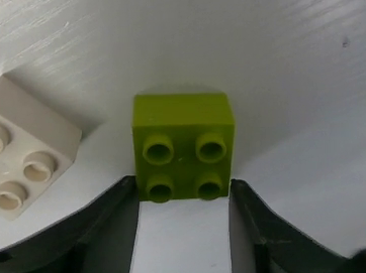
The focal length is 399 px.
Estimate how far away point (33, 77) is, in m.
0.128
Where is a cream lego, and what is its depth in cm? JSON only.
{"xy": [3, 154], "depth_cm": 12.2}
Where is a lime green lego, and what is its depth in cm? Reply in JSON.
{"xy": [182, 134], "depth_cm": 12.5}
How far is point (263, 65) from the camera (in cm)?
13.3
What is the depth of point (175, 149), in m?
0.129
